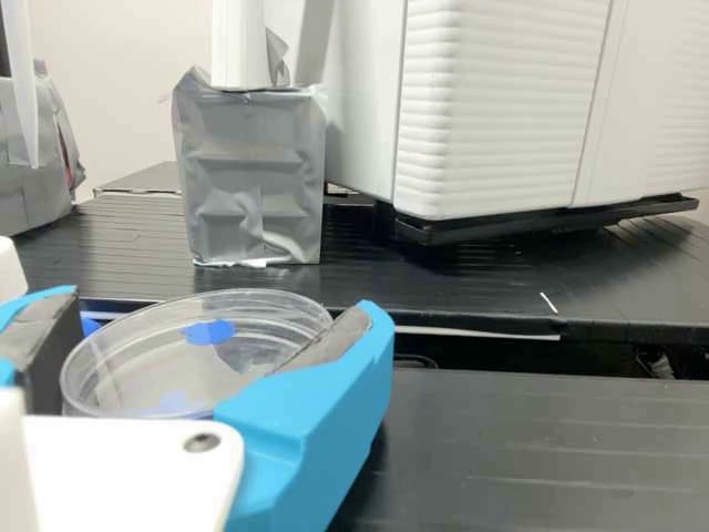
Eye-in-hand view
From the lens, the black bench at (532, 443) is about 158 millimetres away.
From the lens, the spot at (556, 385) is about 188 millimetres away.
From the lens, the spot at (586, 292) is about 300 millimetres away.
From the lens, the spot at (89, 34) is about 763 millimetres away.
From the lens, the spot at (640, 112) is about 359 millimetres away.
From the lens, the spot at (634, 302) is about 288 millimetres away.
